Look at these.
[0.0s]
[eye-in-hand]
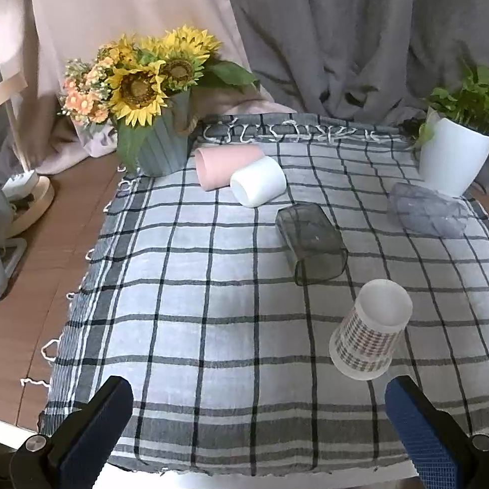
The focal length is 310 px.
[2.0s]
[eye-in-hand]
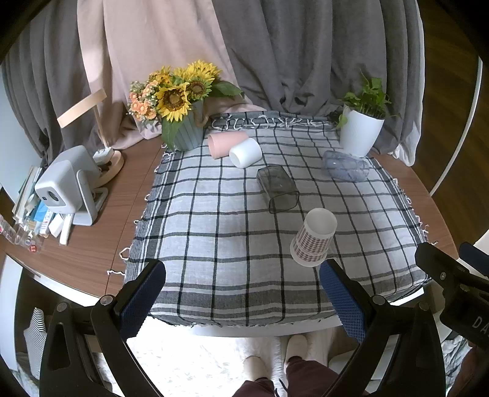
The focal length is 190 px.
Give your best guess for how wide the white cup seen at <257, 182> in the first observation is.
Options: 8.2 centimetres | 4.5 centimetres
8.2 centimetres

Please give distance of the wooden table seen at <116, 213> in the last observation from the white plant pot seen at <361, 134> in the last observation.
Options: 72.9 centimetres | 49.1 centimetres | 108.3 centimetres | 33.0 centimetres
72.9 centimetres

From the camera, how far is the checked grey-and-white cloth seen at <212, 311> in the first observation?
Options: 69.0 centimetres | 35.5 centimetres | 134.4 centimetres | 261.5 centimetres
35.5 centimetres

